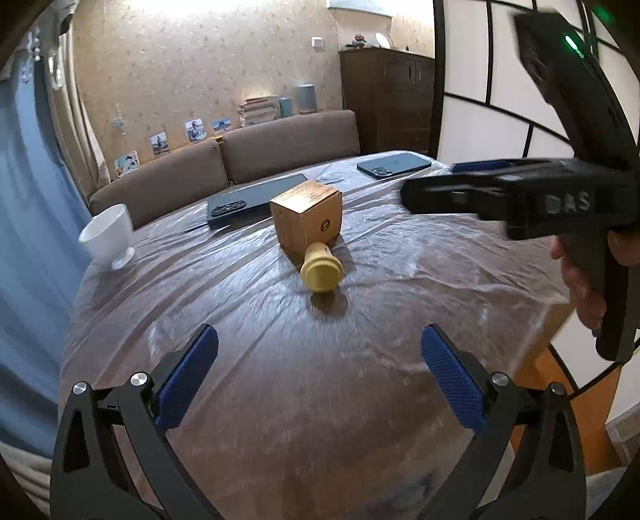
[request] Is a plastic-covered table in the frame? Reply YES or NO.
[reply] YES
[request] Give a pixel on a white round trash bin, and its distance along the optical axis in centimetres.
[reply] no white round trash bin in view
[request] Does the photo show a white footed cup? Reply YES or NO.
[reply] YES
